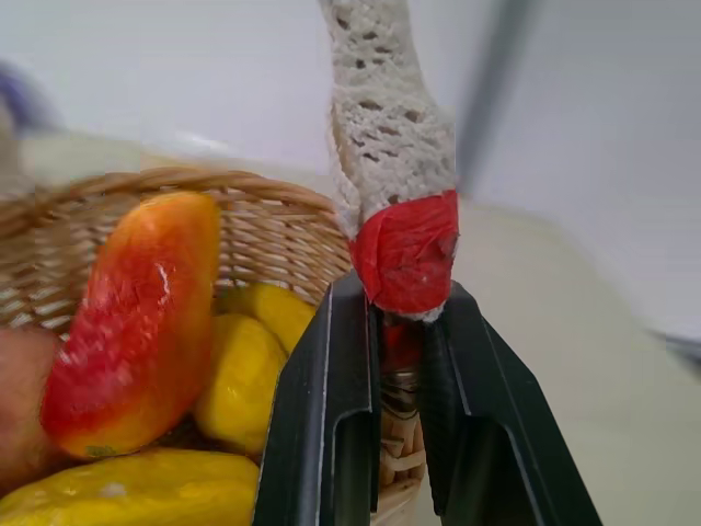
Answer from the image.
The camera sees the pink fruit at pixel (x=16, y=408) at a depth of 6.1 inches.
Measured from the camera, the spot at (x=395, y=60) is 2.7 inches away.
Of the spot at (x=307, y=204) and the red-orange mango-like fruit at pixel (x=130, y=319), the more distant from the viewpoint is the spot at (x=307, y=204).
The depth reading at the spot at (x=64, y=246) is 8.1 inches.
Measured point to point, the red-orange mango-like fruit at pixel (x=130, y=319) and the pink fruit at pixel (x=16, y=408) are 2.2 inches apart.
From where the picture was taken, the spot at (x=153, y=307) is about 6.0 inches away.
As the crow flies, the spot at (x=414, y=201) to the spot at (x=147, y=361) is 4.8 inches.
